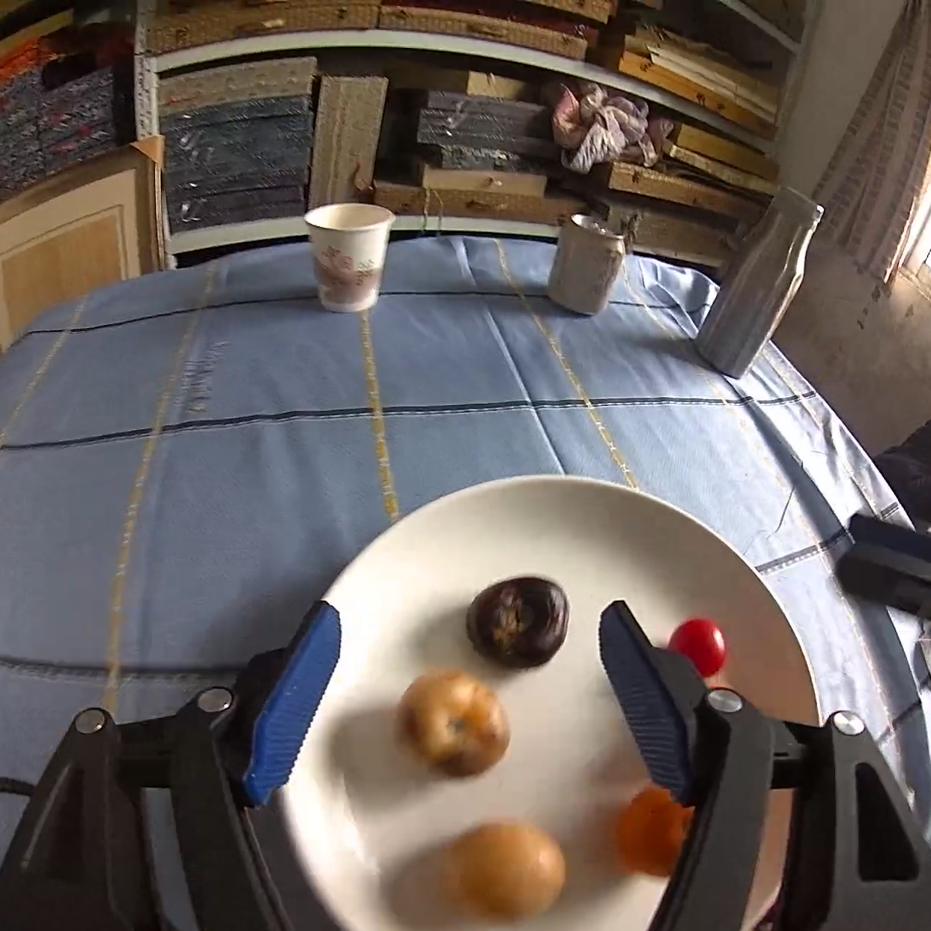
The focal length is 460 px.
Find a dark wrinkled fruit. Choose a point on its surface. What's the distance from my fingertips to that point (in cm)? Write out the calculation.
Where the fingertips would meet: pixel (468, 613), depth ~ 13.1 cm
Dark wrinkled fruit: pixel (517, 620), depth ~ 19.3 cm
Forward = object depth - fingertip depth = 19.3 - 13.1 = 6.2 cm
Right of the fingertips ~ 2.1 cm
Down from the fingertips ~ 2.0 cm
Total distance = sqrt(forward**2 + right**2 + down**2) = sqrt(6.2**2 + 2.1**2 + 2.0**2) = 6.8 cm
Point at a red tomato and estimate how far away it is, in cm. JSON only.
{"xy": [699, 644], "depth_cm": 19.7}
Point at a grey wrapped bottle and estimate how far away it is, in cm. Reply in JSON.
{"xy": [761, 284], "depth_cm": 34.6}
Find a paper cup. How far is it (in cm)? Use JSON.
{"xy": [350, 255], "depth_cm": 32.8}
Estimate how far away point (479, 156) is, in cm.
97.7
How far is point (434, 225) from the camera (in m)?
1.101
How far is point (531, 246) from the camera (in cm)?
49.2
